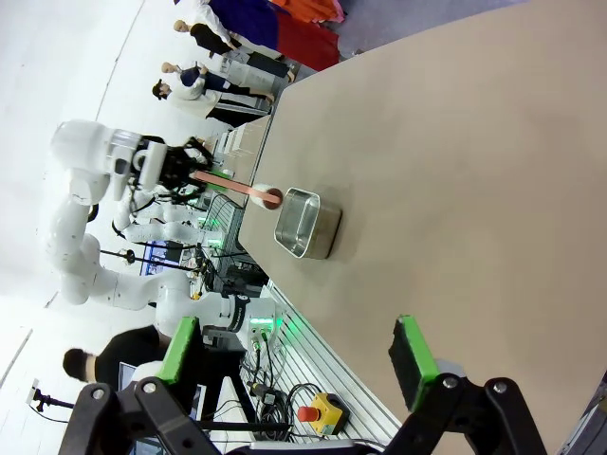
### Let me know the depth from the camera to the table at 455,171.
0.420 m

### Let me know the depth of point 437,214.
0.436 m

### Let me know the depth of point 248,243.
1.143 m

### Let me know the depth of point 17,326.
2.905 m

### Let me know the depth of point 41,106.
3.424 m

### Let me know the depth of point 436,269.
0.418 m

